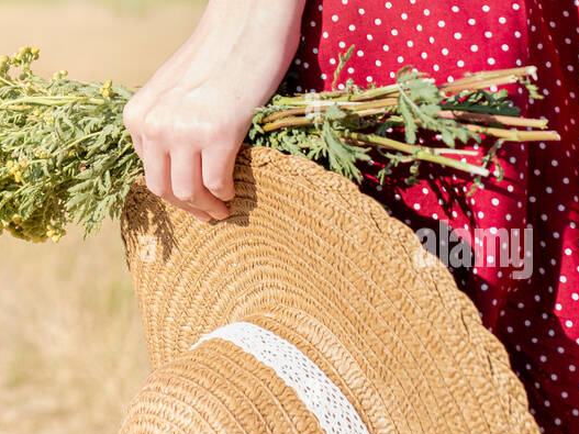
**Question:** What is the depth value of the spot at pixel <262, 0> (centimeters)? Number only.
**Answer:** 94.9

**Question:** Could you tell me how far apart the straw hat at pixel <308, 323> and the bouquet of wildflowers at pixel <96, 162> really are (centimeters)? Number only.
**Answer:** 18.3

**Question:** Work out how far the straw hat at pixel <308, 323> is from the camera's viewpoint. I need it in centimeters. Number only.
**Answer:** 95.9

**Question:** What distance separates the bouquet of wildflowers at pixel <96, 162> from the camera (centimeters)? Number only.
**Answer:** 106.0

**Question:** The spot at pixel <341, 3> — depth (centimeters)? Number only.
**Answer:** 96.8

